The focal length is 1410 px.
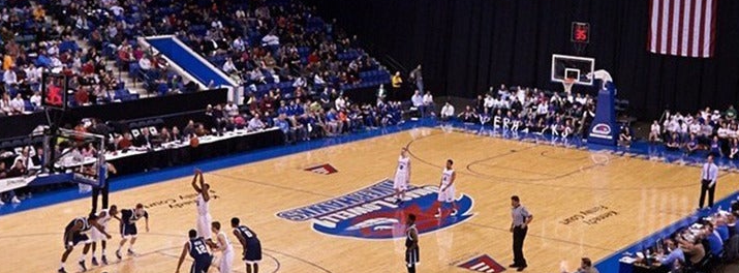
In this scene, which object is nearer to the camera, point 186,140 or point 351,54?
point 186,140

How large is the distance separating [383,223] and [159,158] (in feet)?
23.7

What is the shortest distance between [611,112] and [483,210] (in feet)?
34.4

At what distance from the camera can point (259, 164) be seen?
3263cm

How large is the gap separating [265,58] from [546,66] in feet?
28.2

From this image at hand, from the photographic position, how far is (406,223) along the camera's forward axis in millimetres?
25214

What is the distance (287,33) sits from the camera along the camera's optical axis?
42.8 m

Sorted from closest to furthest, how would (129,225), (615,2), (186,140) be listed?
(129,225) < (186,140) < (615,2)

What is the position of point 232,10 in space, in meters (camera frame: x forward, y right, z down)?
(42.28, -4.07, -3.72)

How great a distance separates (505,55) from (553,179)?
38.3 feet

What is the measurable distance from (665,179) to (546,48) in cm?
1093

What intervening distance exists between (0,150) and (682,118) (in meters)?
17.3

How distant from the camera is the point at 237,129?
1361 inches

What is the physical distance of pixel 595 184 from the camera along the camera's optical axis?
31.2 meters

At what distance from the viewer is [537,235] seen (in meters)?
26.1

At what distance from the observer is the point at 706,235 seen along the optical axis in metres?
22.8

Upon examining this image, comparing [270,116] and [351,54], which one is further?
[351,54]

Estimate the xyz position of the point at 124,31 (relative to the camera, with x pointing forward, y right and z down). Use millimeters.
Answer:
(38017, -6517, -2785)

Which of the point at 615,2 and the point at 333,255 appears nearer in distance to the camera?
the point at 333,255

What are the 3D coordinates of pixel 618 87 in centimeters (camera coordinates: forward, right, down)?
(4100, 728, -144)

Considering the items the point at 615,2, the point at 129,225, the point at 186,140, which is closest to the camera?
the point at 129,225

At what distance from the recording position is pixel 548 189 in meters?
30.6

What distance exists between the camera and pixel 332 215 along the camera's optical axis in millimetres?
27197
